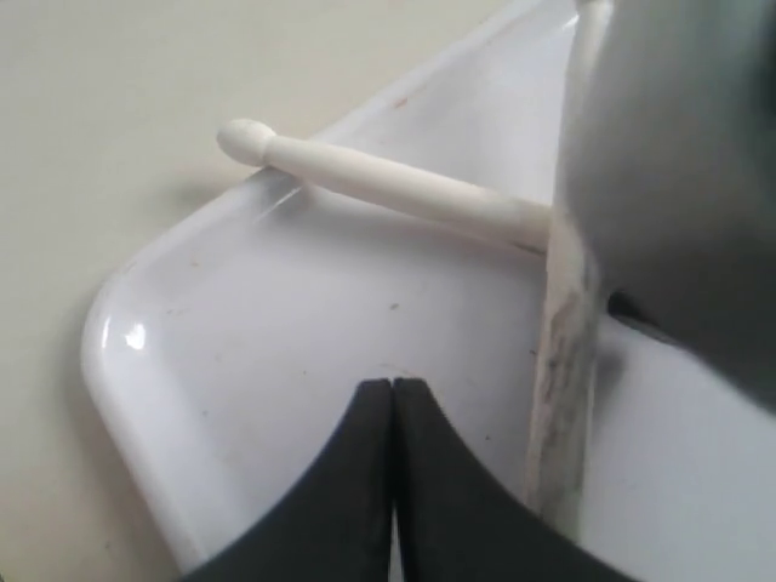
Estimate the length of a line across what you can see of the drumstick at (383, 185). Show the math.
Physical span ≈ 1.3 cm
Edge pixels: (378, 204), (390, 161)
Span in pixels = √((390 - 378)² + (204 - 161)²) = 45 px
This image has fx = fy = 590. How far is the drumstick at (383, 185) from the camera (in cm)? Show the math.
Distance = focal length · physical span / span in pixels = 590 · 1.3 / 45 = 17.0 cm
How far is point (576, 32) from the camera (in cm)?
21.2
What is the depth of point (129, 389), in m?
0.168
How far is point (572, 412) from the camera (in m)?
0.143
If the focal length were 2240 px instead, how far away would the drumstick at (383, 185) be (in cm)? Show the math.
Distance = focal length · physical span / span in pixels = 2240 · 1.3 / 45 = 64.7 cm
